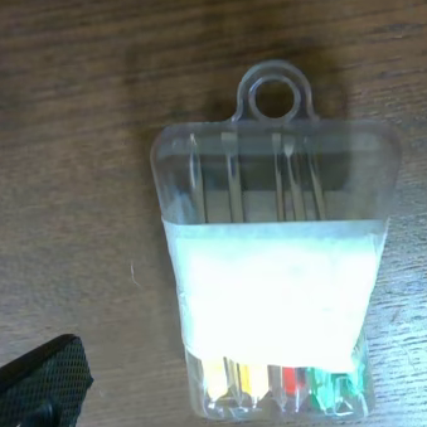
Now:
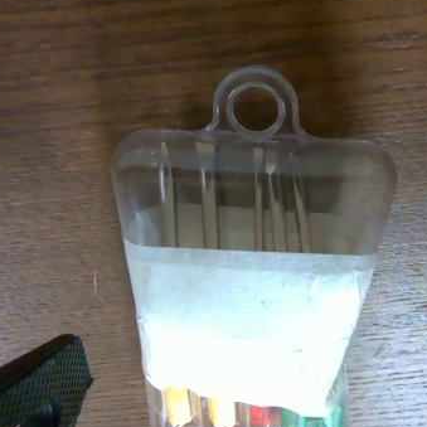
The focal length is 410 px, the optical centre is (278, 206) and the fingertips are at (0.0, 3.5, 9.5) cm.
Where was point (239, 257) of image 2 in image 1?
[269, 229]
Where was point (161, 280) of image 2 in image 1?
[201, 254]
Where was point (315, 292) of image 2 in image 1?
[337, 256]
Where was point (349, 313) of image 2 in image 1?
[367, 272]
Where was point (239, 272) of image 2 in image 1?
[270, 242]
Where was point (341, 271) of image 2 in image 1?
[359, 235]
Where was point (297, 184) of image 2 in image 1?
[313, 164]
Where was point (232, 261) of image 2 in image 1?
[263, 233]
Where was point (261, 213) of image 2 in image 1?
[281, 194]
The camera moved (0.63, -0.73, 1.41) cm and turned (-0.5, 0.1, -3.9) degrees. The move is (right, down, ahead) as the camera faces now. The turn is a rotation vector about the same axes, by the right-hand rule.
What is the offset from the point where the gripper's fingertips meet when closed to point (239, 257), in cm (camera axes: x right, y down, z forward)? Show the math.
Same point in image 1: (269, 229)
Lens distortion: small
With the camera's turn undone = (269, 229) rotated by (0.5, -0.1, 3.9) degrees = (267, 225)
Parallax in y = 225 - 257 = -32 px
Pixels from centre = 225 - 206 = 19 px
Depth = (focal length · move down - pixels from centre · move ahead) / parallax = (410 · (-0.73) - 19 · 1.41) / (-32) = (-299.3 - 26.79) / (-32) = -326.09 / (-32) = 10.2 cm
Right of the camera = (x - centre x) · depth / focal length = (239 - 278) · 10.2 / 410 = -1.0 cm
Down from the camera = (y - centre y) · depth / focal length = (257 - 206) · 10.2 / 410 = 1.3 cm
From the fingertips = (right, down, depth) - fingertips = (-1.0, 1.3, 10.2) - (0.0, 3.5, 9.5) = (-1.0, -2.2, 0.7) cm
Would closing now pinch that exact spot? no
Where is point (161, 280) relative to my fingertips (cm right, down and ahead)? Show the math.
Same point in image 1: (201, 254)
Lens distortion: small
With the camera's turn undone = (201, 254) rotated by (0.5, -0.1, 3.9) degrees = (197, 245)
Parallax in x = 197 - 161 = 36 px
Pixels from centre = 197 - 278 = -81 px
Depth = (focal length · move right - pixels from centre · move ahead) / parallax = (410 · 0.63 - (-81) · 1.41) / 36 = (258.3 - (-114.21)) / 36 = 372.51 / 36 = 10.3 cm
Right of the camera = (x - centre x) · depth / focal length = (161 - 278) · 10.3 / 410 = -2.9 cm
Down from the camera = (y - centre y) · depth / focal length = (280 - 206) · 10.3 / 410 = 1.9 cm
From the fingertips = (right, down, depth) - fingertips = (-2.9, 1.9, 10.3) - (0.0, 3.5, 9.5) = (-2.9, -1.6, 0.8) cm
Would closing now pinch that exact spot? maybe
